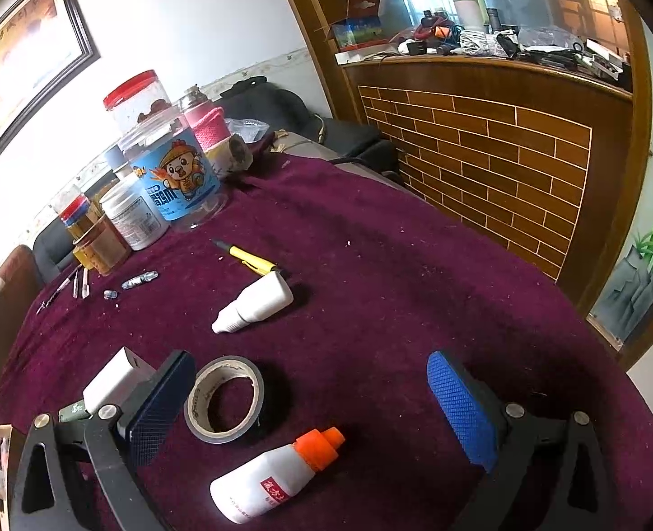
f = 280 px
The spot at pixel (498, 196) from the spot at pixel (484, 146), distance? (in inches) A rough figure will do. Say it as you would aloud.
=> six inches
distance camera the spot at pixel (221, 188)
(in inches) A rough figure will do. Say it as you would aloud.
=> fourteen inches
the spot at pixel (426, 128) or the spot at pixel (338, 82) nearer to camera
=> the spot at pixel (426, 128)
camera to the spot at pixel (325, 208) distance pls
(in inches) A rough figure will do. Say it as you would aloud.
=> nine inches
Is the spot at pixel (156, 211) more in the foreground than the spot at pixel (484, 146)?
=> yes
How far off is the spot at pixel (156, 211) from the spot at pixel (325, 208)? (in inches) A rough figure will do. Say it as you would aloud.
=> eleven inches
Based on this photo, what's the distance between the spot at pixel (221, 188) and the spot at pixel (426, 128)? (in inches) A rough figure will do. Say it as you would aloud.
=> twenty-eight inches
what is distance of the spot at pixel (498, 196) to the camera
(in inches) A rough figure will do. Say it as you would aloud.
=> twenty-six inches
